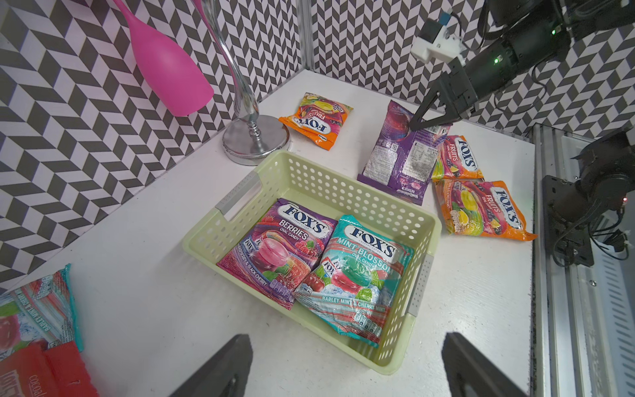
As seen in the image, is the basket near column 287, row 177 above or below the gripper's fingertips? above
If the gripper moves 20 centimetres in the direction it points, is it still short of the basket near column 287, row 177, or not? yes
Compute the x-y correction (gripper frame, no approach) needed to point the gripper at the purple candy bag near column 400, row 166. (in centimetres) 12.9 right, then 3.6 down
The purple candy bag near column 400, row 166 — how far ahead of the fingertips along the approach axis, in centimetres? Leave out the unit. 35.5
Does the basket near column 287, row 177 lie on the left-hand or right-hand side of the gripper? left
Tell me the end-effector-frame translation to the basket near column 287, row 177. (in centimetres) 8.8 left, then 5.5 down, then 35.1 forward
